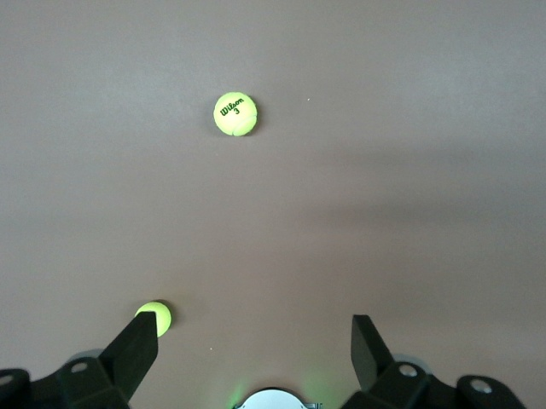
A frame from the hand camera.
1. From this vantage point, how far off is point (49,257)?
25.1in
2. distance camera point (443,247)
24.4in
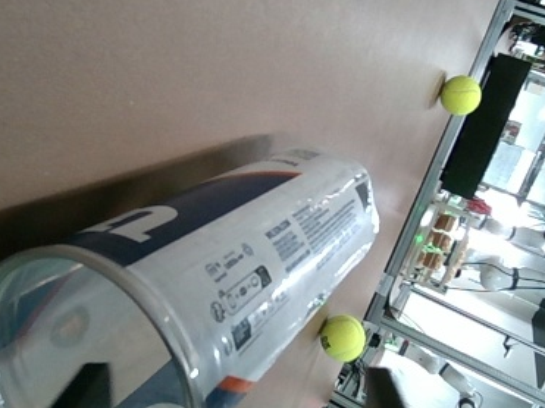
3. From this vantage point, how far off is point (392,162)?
31.4in
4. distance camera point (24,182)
6.2in
